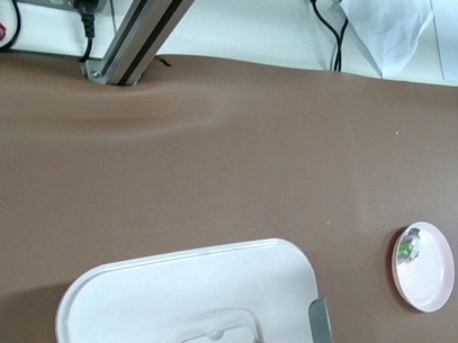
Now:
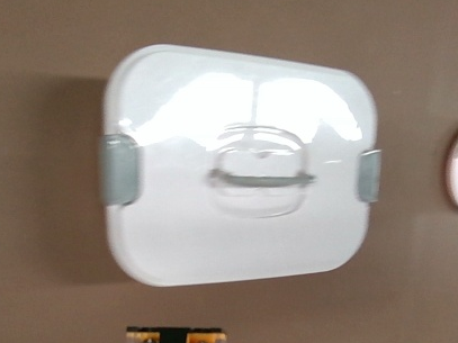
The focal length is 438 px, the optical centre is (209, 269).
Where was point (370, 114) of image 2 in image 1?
[308, 267]
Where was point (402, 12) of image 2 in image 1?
[313, 157]
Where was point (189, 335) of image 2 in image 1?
moved
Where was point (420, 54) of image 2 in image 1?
[339, 186]
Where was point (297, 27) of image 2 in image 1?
[224, 193]
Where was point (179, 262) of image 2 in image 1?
out of view
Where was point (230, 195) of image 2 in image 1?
out of view
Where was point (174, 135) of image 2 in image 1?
out of view
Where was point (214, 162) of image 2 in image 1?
out of view
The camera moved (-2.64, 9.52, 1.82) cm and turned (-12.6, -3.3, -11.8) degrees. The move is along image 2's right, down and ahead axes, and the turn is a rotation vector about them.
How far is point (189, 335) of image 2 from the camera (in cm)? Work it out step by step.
Match in image 1: it moved, so can't triangulate
Depth by eye ~ 13.6 cm
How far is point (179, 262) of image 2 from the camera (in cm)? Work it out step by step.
Match in image 1: out of view, so can't triangulate
Depth by eye ~ 45.8 cm
